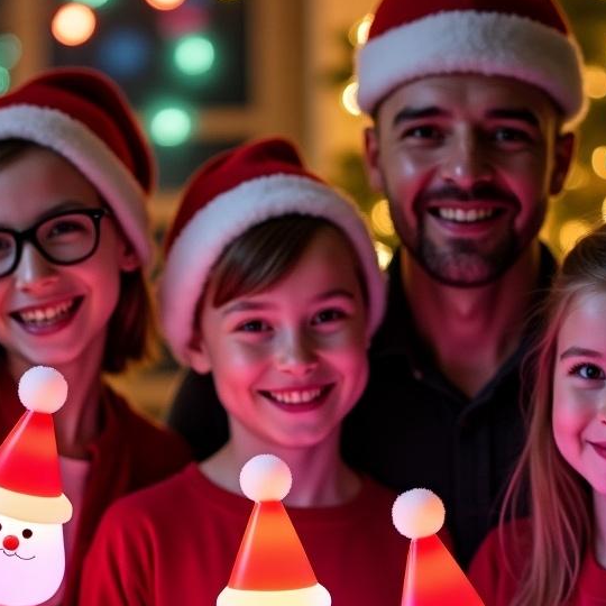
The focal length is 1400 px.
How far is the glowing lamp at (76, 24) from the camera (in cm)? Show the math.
Edge pixels: (50, 24), (96, 24)
Actual size ≈ 13.7 cm
Size in the image = 96 - 50 = 46 px
Depth = focal length * actual size / size in the image = 1400 * 13.7 / 46 = 417.0 cm
